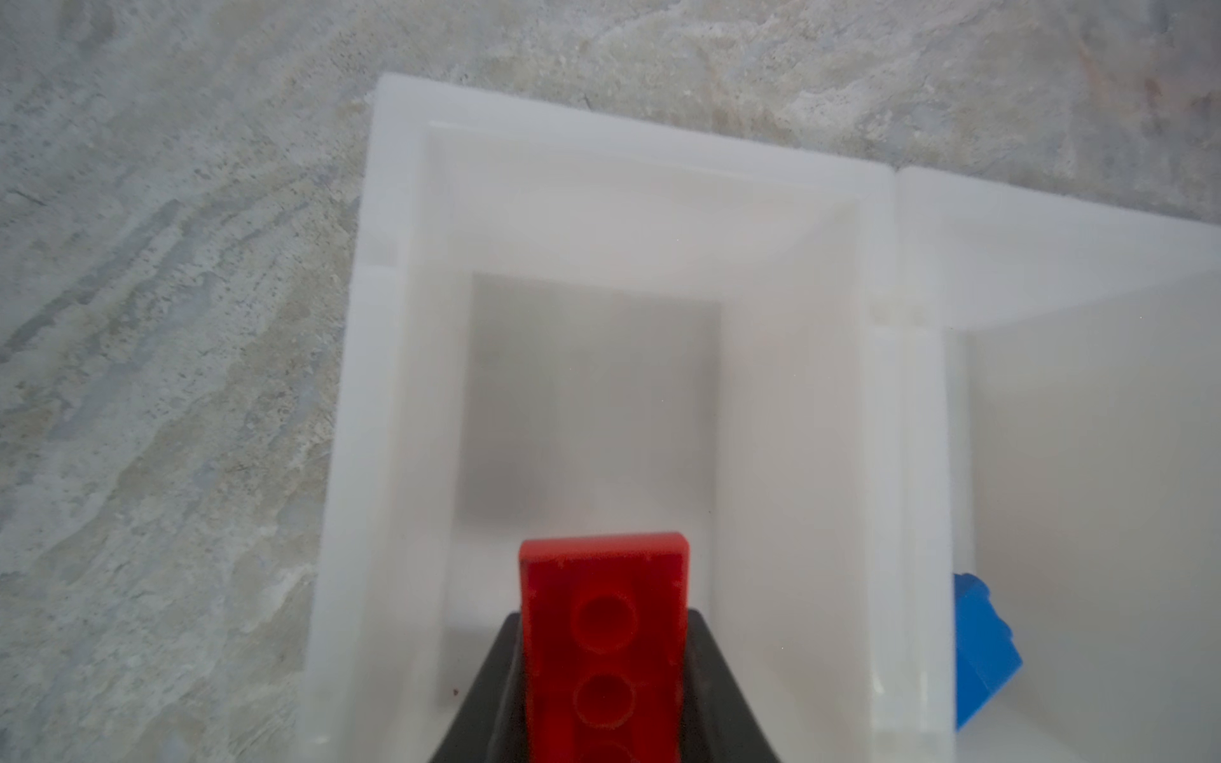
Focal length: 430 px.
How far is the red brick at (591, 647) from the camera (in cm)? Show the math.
Real span ≈ 2.8 cm
Edges: (523, 647), (684, 647)
Apparent span = 684 - 523 = 161 px
Distance from the camera = focal length * real span / apparent span = 430 * 2.8 / 161 = 7.5 cm
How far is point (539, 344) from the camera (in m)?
0.165
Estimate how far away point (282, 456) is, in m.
0.149
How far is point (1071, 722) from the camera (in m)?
0.152
